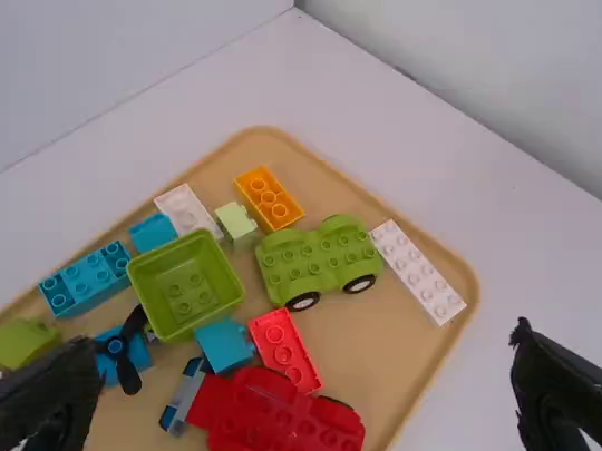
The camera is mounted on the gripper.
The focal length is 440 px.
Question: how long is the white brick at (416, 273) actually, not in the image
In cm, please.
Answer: ~10 cm.

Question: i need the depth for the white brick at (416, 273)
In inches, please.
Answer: ~14 in.

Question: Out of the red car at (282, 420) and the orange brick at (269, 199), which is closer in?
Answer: The red car.

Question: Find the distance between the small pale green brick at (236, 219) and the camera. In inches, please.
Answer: ~14 in.

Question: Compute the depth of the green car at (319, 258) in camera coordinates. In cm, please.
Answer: ~35 cm.

